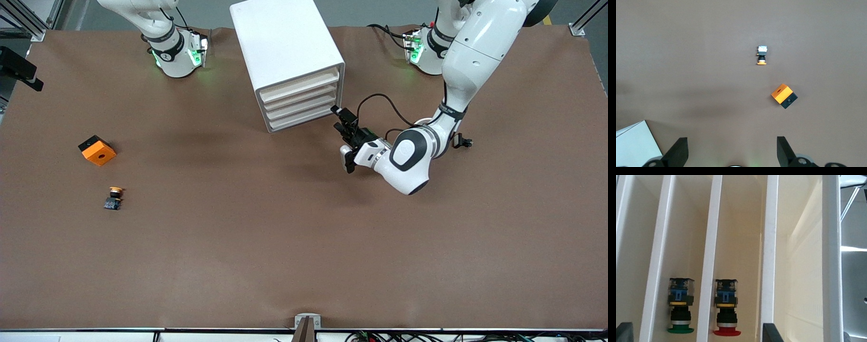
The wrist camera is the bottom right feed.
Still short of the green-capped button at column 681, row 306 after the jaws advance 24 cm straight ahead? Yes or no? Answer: no
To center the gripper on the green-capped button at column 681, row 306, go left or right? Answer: Confirmed: left.
